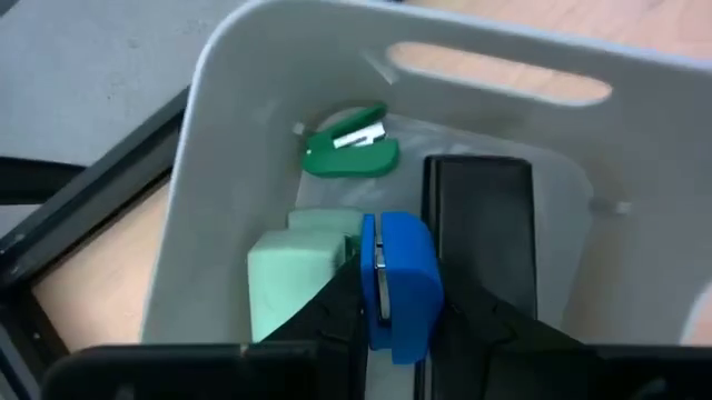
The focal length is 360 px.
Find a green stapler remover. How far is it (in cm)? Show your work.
Position in the image: (347, 156)
Endpoints: (303, 165), (386, 137)
Apparent size = sqrt((386 - 303)**2 + (165 - 137)**2) = 88 px
True size ~ 3.5 cm
Depth = focal length * true size / apparent size = 360 * 3.5 / 88 = 14.3 cm
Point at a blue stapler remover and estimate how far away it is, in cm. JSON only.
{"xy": [396, 282], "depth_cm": 8.2}
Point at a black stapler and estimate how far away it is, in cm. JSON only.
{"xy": [478, 232], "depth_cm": 10.7}
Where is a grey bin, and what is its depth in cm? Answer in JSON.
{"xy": [223, 132], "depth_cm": 9.6}
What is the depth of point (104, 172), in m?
0.16
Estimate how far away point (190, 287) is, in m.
0.10
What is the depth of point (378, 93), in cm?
12.8
